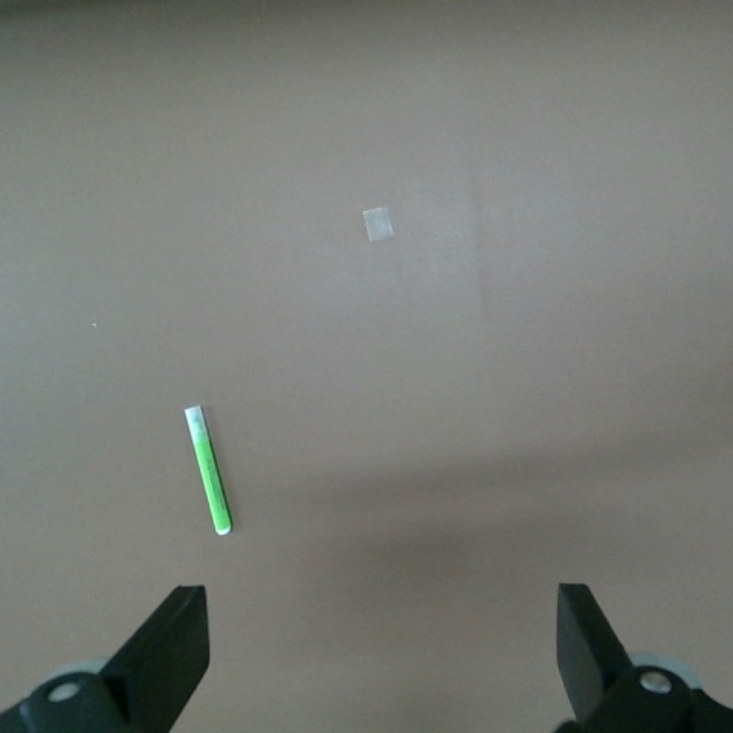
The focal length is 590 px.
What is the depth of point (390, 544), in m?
0.592
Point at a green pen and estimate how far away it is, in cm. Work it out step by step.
Pixel: (194, 413)
Edge pixels: (193, 406), (225, 534)
Apparent size = sqrt((225 - 193)**2 + (534 - 406)**2) = 132 px
Real size ~ 13.2 cm
Distance = focal length * real size / apparent size = 590 * 13.2 / 132 = 59.0 cm
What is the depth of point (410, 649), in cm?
59.9
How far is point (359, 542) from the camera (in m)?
0.593
